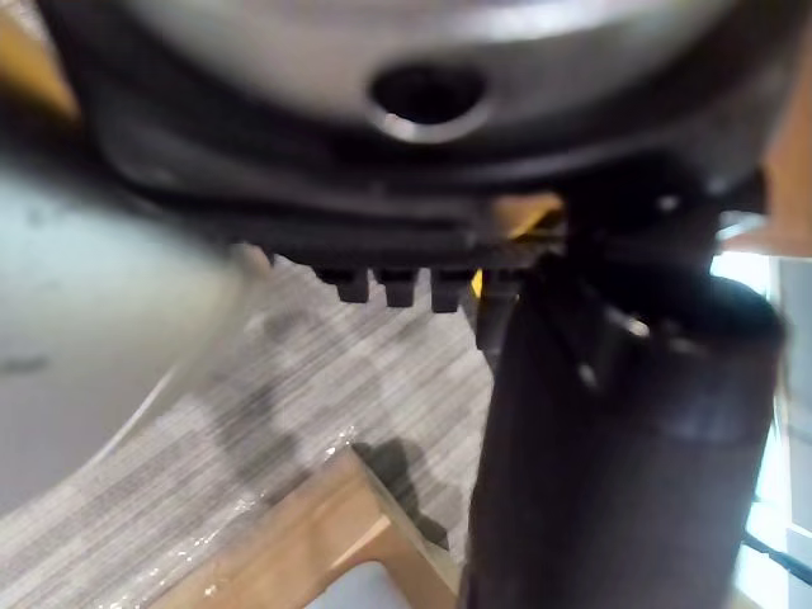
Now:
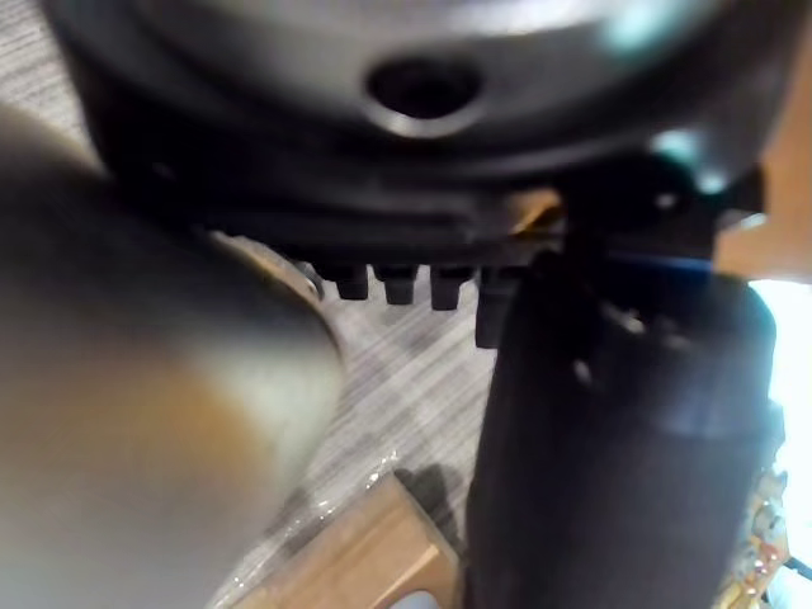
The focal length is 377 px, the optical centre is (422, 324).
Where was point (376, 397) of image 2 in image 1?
[333, 370]
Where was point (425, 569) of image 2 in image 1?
[377, 539]
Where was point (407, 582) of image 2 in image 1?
[358, 553]
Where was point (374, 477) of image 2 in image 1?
[331, 451]
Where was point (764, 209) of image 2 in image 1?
on the gripper
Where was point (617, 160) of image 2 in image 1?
on the gripper
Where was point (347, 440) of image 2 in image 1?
[302, 414]
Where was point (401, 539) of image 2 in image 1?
[354, 511]
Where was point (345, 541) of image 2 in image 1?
[298, 514]
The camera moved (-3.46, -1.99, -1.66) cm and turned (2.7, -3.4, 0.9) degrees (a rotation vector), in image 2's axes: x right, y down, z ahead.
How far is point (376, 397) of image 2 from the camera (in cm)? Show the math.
Same point in image 1: (333, 370)
Lens distortion: small
With the camera's turn undone = (333, 370) rotated by (-2.7, 3.4, -0.9) degrees = (357, 389)
Parallax in x = 357 - 376 = -19 px
Pixels from centre = 357 - 422 = -65 px
Depth = (focal length * move right - pixels from centre * move ahead) / parallax = (377 * (-3.46) - (-65) * (-1.66)) / (-19) = (-1304.42 - 107.9) / (-19) = -1412.32 / (-19) = 74.3 cm
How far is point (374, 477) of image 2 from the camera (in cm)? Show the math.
Same point in image 1: (331, 451)
Lens distortion: small
With the camera's turn undone = (331, 451) rotated by (-2.7, 3.4, -0.9) degrees = (355, 471)
Parallax in x = 355 - 374 = -19 px
Pixels from centre = 355 - 422 = -67 px
Depth = (focal length * move right - pixels from centre * move ahead) / parallax = (377 * (-3.46) - (-67) * (-1.66)) / (-19) = (-1304.42 - 111.22) / (-19) = -1415.64 / (-19) = 74.5 cm
